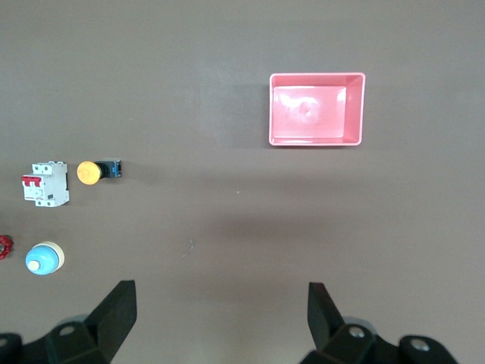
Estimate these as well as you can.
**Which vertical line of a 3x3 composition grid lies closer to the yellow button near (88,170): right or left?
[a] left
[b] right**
a

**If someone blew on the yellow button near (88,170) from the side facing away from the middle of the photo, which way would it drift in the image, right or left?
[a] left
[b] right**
b

